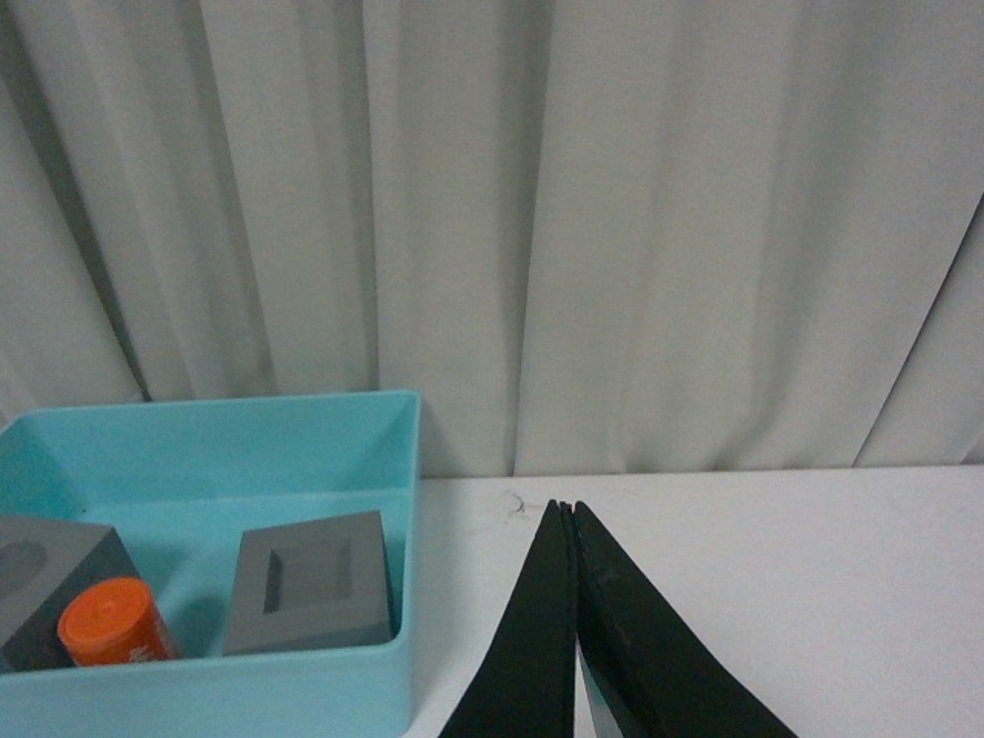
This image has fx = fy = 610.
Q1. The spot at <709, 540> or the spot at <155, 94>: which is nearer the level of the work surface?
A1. The spot at <709, 540> is lower.

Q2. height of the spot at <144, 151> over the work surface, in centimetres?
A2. Its height is 29.3 cm.

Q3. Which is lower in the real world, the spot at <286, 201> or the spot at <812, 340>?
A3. It's the spot at <812, 340>.

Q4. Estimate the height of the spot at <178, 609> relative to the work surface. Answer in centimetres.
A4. Its height is 0.0 cm.

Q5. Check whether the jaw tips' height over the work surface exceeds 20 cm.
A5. yep

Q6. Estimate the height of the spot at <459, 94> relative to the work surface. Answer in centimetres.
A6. Its height is 32.4 cm.

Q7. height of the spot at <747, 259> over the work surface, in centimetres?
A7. Its height is 21.1 cm.

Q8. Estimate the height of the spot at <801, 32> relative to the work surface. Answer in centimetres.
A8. Its height is 35.9 cm.

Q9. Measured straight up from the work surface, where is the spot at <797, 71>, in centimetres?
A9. Its height is 33.7 cm.

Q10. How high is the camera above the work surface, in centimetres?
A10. It's 38.4 cm up.

